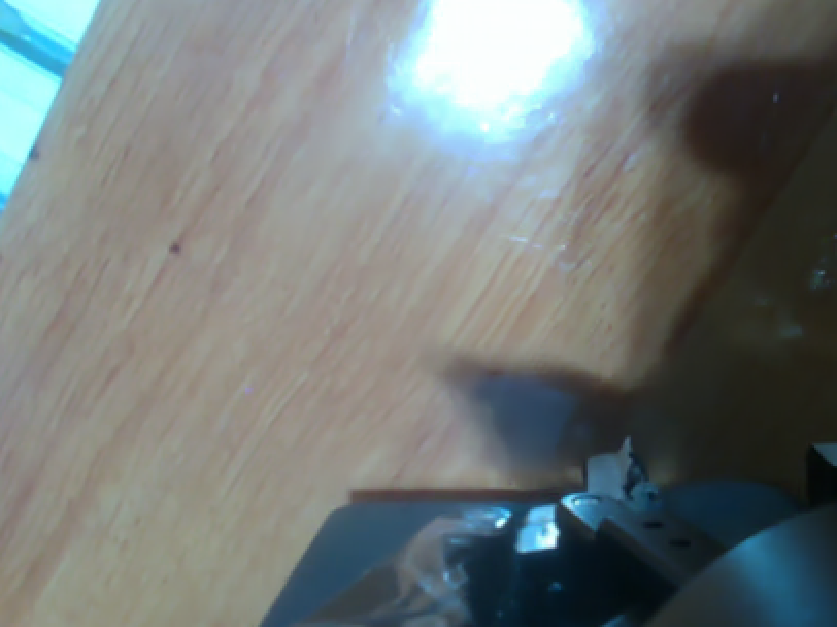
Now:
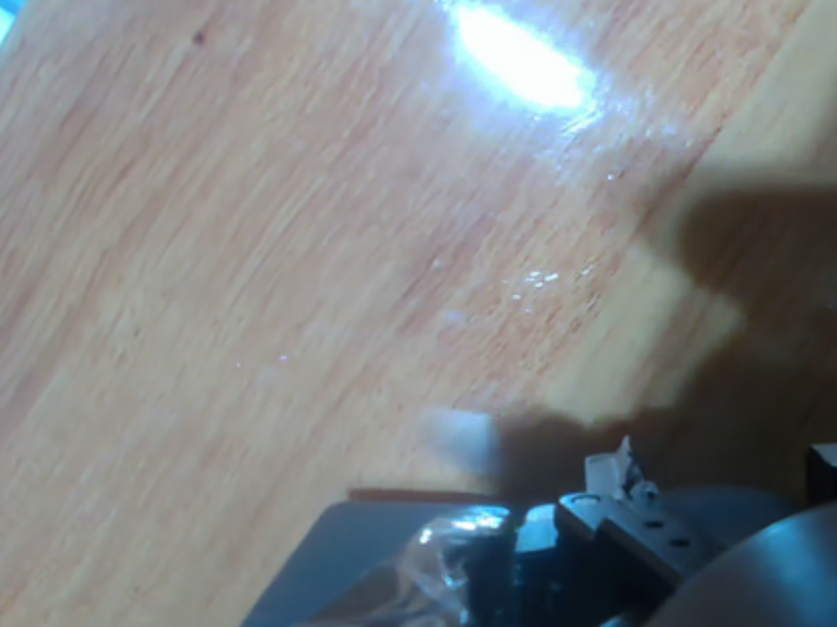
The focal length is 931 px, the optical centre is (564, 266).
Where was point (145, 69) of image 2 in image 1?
[124, 278]
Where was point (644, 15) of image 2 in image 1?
[613, 209]
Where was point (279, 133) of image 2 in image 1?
[260, 333]
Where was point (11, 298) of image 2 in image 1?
[12, 494]
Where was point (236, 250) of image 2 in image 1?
[225, 443]
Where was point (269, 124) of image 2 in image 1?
[249, 325]
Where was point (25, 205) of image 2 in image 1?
[18, 409]
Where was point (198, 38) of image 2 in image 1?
[174, 247]
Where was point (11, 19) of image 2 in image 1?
out of view
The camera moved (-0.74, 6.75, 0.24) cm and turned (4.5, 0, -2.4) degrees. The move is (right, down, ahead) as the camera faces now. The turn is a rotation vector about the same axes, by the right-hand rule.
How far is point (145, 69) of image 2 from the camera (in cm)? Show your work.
In image 1: (124, 278)
Lens distortion: small
With the camera's turn undone = (124, 278) rotated by (-4.5, 0, 2.4) degrees = (121, 333)
Parallax in y = 333 - 69 = 264 px
Pixels from centre = 333 - 266 = 67 px
Depth = (focal length * move down - pixels from centre * move ahead) / parallax = (931 * 6.75 - 67 * 0.24) / 264 = (6284.25 - 16.08) / 264 = 6268.17 / 264 = 23.7 cm
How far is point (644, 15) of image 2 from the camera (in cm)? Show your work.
In image 1: (613, 209)
Lens distortion: small
With the camera's turn undone = (613, 209) rotated by (-4.5, 0, 2.4) degrees = (614, 284)
Parallax in y = 284 - 15 = 269 px
Pixels from centre = 284 - 266 = 18 px
Depth = (focal length * move down - pixels from centre * move ahead) / parallax = (931 * 6.75 - 18 * 0.24) / 269 = (6284.25 - 4.32) / 269 = 6279.93 / 269 = 23.3 cm
